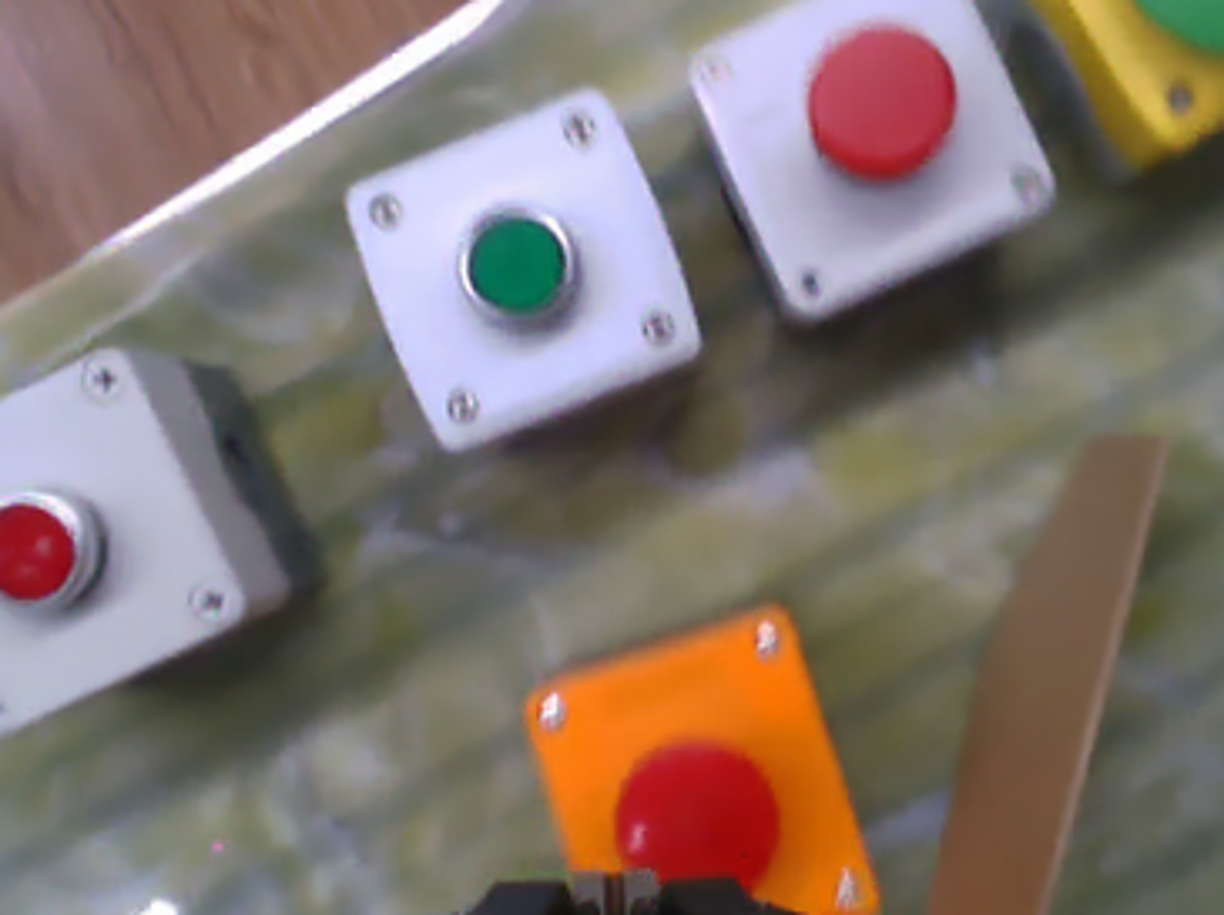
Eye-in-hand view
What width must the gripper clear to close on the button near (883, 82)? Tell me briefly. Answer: I'd say 33 mm.
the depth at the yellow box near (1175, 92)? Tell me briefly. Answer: Roughly 372 mm.
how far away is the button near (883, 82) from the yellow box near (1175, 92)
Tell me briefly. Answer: That's roughly 79 mm.
